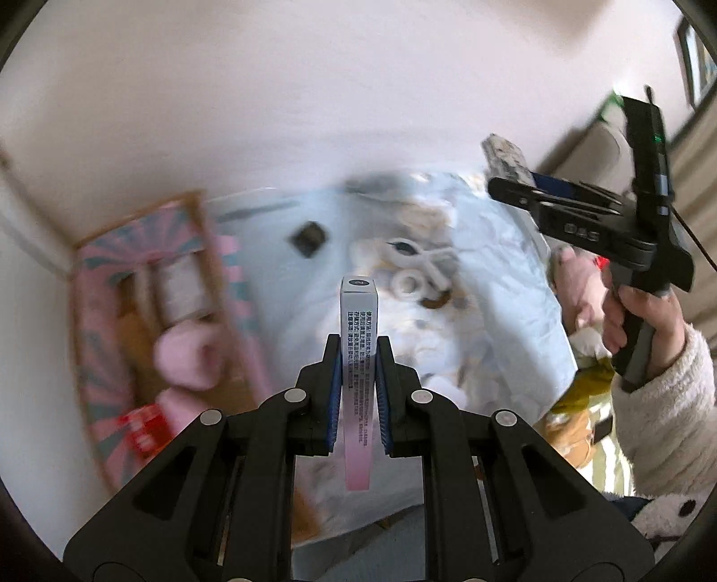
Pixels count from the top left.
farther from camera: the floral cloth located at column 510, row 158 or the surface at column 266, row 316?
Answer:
Farther: the surface at column 266, row 316
